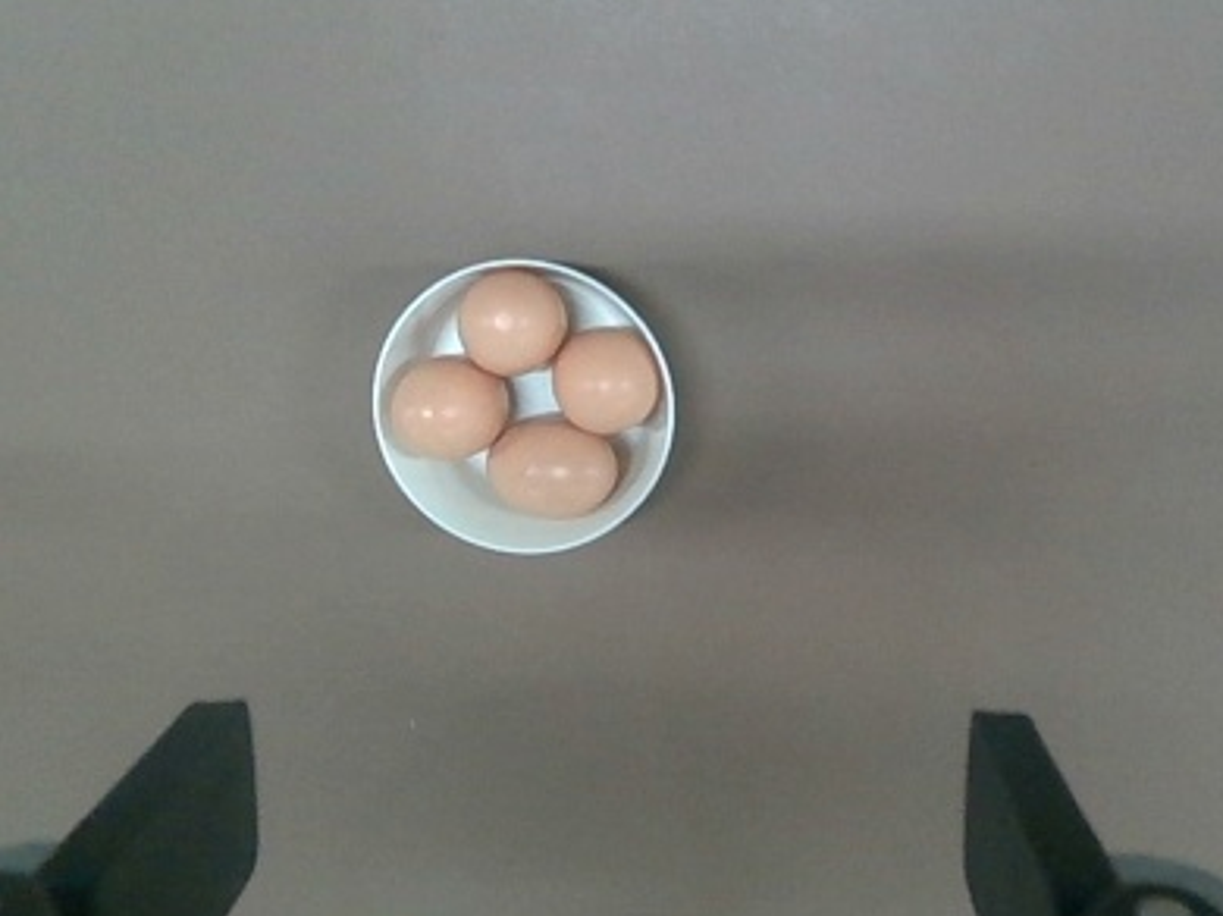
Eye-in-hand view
- width of the egg @ <553, 465> in scene: 5 cm
- the egg @ <553, 465> depth: 48 cm
